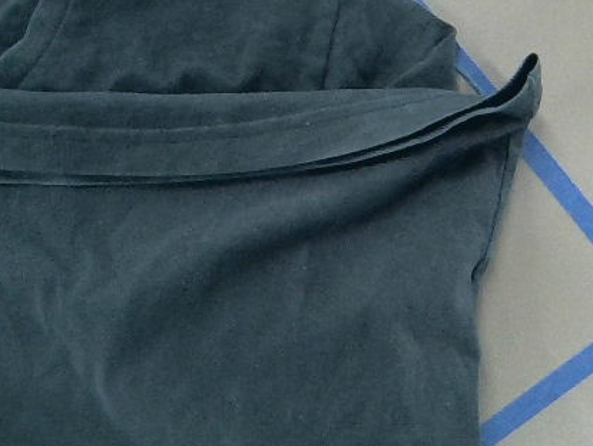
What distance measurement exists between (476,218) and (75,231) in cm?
18.0

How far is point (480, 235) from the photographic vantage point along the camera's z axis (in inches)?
11.13

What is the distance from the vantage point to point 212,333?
290mm

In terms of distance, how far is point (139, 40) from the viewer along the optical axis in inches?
12.31

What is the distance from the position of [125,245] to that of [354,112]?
120 mm

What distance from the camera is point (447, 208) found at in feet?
0.932

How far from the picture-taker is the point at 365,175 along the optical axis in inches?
11.17

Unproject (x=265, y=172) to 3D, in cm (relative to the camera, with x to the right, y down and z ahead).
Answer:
(-1.4, -2.2, 29.4)

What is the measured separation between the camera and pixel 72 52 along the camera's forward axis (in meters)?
0.315

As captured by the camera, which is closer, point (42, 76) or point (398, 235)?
point (398, 235)

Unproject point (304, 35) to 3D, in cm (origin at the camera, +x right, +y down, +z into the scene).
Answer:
(0.4, -8.5, 30.3)

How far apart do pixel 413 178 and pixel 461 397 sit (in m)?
0.093

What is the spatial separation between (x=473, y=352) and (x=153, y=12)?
21.0 cm

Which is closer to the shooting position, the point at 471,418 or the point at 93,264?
the point at 471,418

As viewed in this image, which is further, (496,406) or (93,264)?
(93,264)

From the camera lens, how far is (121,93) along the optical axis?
30.6cm

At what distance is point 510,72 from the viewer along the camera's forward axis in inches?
11.49

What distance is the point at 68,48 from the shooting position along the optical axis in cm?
31.5

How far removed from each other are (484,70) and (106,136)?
0.172m

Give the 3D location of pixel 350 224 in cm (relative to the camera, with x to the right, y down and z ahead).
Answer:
(2.3, 0.1, 28.6)

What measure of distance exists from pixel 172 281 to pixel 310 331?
6.5 centimetres
